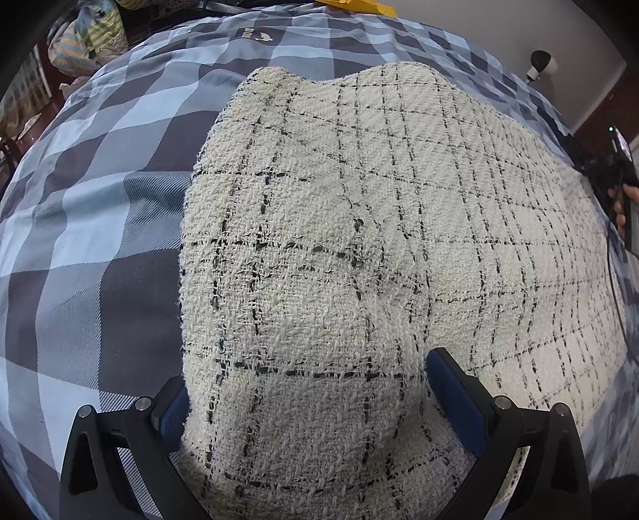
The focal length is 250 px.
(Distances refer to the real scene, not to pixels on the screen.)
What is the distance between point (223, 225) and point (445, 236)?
108 millimetres

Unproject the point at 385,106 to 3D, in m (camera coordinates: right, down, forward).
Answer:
(0.043, -0.118, 0.138)

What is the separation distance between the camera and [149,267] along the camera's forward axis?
102 mm

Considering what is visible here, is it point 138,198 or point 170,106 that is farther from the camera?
point 170,106

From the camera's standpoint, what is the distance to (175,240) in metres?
0.110

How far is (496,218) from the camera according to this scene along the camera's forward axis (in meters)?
0.126

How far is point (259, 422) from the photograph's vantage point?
2.40 inches

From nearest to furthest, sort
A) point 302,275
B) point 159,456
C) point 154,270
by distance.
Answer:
point 159,456 < point 302,275 < point 154,270

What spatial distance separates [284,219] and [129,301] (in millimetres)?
91

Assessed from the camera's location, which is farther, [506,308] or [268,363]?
[506,308]

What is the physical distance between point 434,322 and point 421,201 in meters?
0.065

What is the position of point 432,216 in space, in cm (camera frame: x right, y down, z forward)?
(5.9, -3.3, 12.2)

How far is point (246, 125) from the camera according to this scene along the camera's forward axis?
0.092m

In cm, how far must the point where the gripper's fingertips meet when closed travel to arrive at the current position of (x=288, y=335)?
6.5

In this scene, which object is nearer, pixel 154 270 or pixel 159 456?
pixel 159 456

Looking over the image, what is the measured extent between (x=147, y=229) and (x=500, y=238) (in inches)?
8.12

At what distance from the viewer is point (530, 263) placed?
117 mm

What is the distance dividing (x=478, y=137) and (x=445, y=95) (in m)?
0.043

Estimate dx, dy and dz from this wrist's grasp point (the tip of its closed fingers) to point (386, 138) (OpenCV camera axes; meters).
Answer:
(0.039, -0.120, 0.002)

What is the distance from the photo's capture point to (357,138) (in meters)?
0.131

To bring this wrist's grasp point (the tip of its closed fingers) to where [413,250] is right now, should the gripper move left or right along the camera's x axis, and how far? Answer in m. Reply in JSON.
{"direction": "right", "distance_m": 0.043}

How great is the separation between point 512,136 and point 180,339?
0.281m

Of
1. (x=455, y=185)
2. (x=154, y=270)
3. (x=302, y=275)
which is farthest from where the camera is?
(x=455, y=185)

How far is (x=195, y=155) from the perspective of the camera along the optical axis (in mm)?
131

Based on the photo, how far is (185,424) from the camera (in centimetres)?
6.5

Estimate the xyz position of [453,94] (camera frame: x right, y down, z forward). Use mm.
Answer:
(105, -147, 138)

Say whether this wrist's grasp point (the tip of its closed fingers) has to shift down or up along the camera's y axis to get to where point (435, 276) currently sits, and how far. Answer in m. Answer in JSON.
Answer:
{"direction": "up", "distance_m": 0.035}
